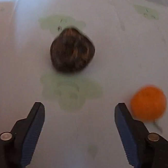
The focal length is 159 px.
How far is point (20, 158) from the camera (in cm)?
6.2
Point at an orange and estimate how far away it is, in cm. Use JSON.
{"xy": [149, 102], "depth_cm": 15.1}
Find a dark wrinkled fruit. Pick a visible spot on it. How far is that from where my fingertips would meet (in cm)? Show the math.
Where the fingertips would meet: at (78, 105), depth ~ 13.1 cm
Dark wrinkled fruit: at (72, 52), depth ~ 16.8 cm
Ahead = object depth - fingertip depth = 16.8 - 13.1 = 3.7 cm
Right of the fingertips ~ -0.7 cm
Down from the fingertips ~ -4.6 cm
Straight-line distance = sqrt(ahead**2 + right**2 + down**2) = sqrt(3.7**2 + (-0.7)**2 + (-4.6)**2) = 5.9 cm
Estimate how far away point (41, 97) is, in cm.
15.9
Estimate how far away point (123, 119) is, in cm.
9.4
